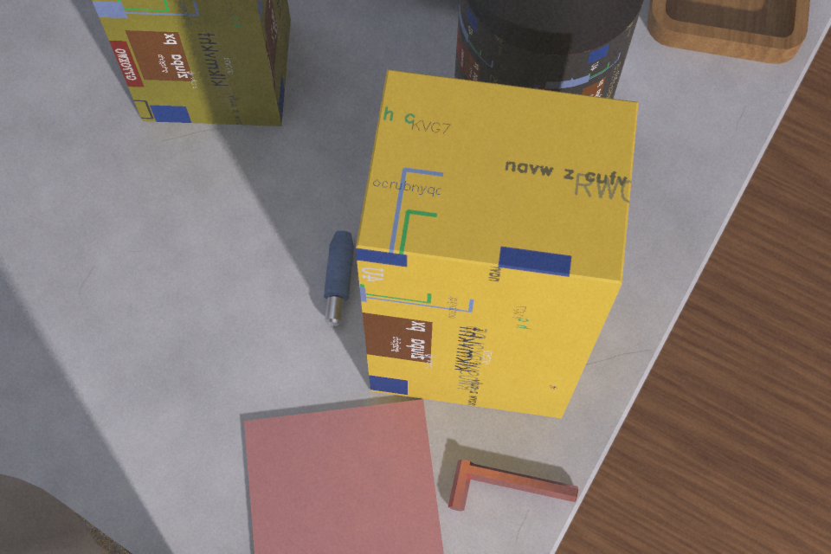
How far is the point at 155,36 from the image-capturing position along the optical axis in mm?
576

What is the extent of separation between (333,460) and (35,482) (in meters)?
0.141

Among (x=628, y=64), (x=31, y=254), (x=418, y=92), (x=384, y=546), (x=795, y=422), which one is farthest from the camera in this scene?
(x=795, y=422)

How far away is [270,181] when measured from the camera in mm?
642

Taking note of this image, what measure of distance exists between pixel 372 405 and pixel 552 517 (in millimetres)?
100

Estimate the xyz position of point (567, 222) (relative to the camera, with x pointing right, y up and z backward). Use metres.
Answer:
(0.053, 0.019, -0.435)

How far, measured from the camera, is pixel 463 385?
0.569m

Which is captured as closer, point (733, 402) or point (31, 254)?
point (31, 254)

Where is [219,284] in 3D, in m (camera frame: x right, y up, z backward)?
(-0.098, -0.004, -0.622)

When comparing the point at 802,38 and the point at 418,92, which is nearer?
the point at 418,92

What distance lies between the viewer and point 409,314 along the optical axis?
1.605 ft

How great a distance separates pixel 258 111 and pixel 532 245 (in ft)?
0.823

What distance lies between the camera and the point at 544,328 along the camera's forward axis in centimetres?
48.1

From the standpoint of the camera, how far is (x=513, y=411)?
598mm

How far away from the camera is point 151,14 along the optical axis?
1.831 feet

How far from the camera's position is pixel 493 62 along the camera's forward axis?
520 mm

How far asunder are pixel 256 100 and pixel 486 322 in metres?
0.209
